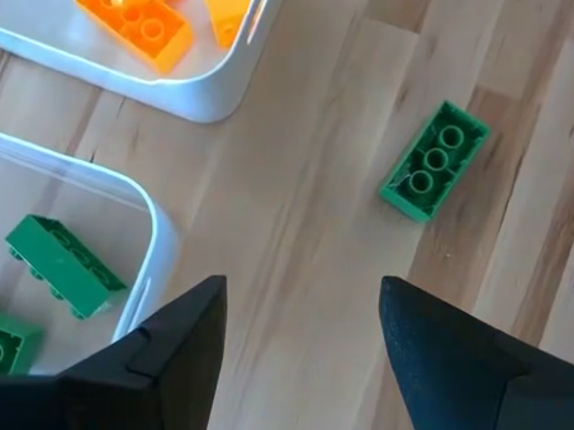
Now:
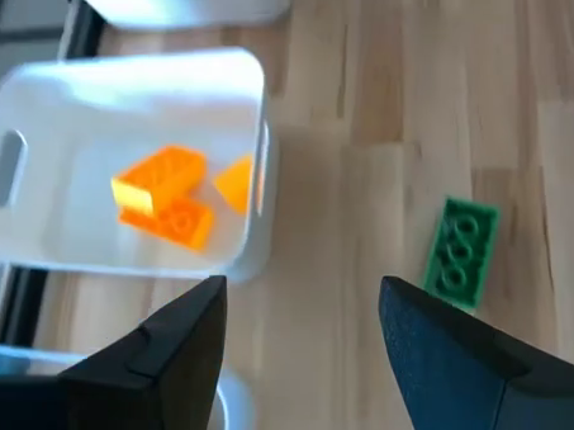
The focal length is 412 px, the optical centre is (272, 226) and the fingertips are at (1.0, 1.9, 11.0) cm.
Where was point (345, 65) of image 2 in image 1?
out of view
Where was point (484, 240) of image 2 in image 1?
[463, 156]
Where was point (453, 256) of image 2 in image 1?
[428, 161]
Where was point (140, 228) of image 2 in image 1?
[99, 20]
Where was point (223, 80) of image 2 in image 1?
out of view
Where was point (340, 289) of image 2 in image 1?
[303, 163]
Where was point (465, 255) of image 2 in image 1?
[439, 165]
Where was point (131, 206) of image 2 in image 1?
out of view
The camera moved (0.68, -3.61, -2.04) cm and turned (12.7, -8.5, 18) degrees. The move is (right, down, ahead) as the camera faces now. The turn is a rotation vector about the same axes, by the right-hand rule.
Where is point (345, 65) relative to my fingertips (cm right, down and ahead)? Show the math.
Same point in image 1: out of view, so can't triangulate
Estimated depth ≈ 32.4 cm
Right of the camera = (x − centre x) × depth ÷ focal length = (345 − 272) × 32.4 ÷ 412 = 5.7 cm
Down from the camera = (y − centre y) × depth ÷ focal length = (65 − 226) × 32.4 ÷ 412 = -12.7 cm
From the fingertips = (right, down, depth) − fingertips = (5.7, -12.7, 32.4) − (1.0, 1.9, 11.0) = (4.7, -14.6, 21.4) cm
If I closed now, would that point be between the fingertips? no
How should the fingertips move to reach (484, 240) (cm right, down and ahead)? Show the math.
Same point in image 1: (463, 156)
Lens distortion: small
With the camera's turn undone = (463, 156) rotated by (-12.7, 8.5, -18) degrees = (516, 177)
Shift in y = 177 − 240 = -63 px
Pixels from centre = 177 − 226 = -49 px
Depth = (focal length × move down − pixels from centre × move ahead) ÷ shift = (412 × (-3.61) − (-49) × (-2.04)) ÷ (-63) = (-1487.32 − 99.96) ÷ (-63) = -1587.28 ÷ (-63) = 25.2 cm
Right of the camera = (x − centre x) × depth ÷ focal length = (484 − 272) × 25.2 ÷ 412 = 13.0 cm
Down from the camera = (y − centre y) × depth ÷ focal length = (240 − 226) × 25.2 ÷ 412 = 0.9 cm
From the fingertips = (right, down, depth) − fingertips = (13.0, 0.9, 25.2) − (1.0, 1.9, 11.0) = (12.0, -1.0, 14.2) cm
If I closed now, would that point be between the fingertips? no
